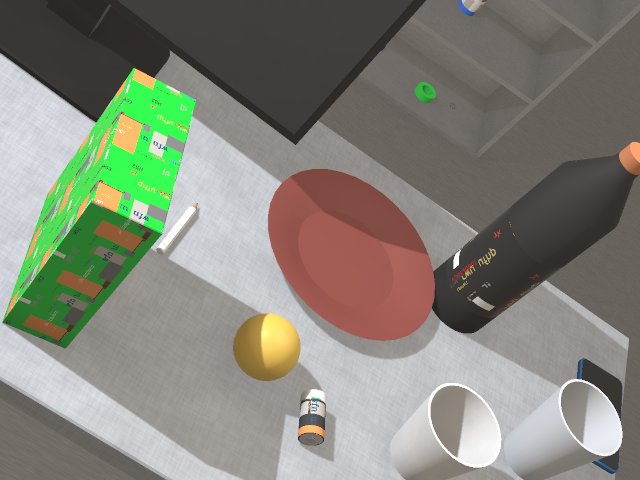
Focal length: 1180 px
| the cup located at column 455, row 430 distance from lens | 1.24m |
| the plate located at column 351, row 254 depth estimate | 1.34m |
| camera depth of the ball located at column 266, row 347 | 1.13m |
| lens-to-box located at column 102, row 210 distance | 0.92m |
